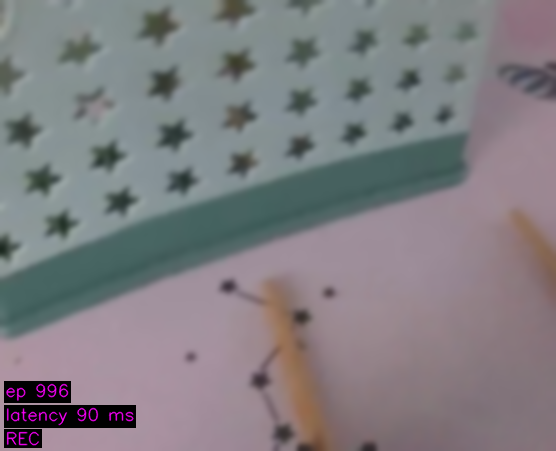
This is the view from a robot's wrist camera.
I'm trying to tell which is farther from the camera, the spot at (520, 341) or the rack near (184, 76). the spot at (520, 341)
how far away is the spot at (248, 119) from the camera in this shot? 5.6 in
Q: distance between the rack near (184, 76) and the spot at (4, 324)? 3.8 in
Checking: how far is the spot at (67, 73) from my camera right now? 4.4 in
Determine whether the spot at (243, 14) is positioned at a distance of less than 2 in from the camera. nope
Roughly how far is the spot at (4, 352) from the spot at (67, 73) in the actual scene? 3.6 in
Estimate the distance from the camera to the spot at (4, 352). 5.8 in
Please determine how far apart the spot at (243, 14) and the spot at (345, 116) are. 1.9 in
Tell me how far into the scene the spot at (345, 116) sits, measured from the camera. 6.1 in
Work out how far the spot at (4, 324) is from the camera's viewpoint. 5.9 in
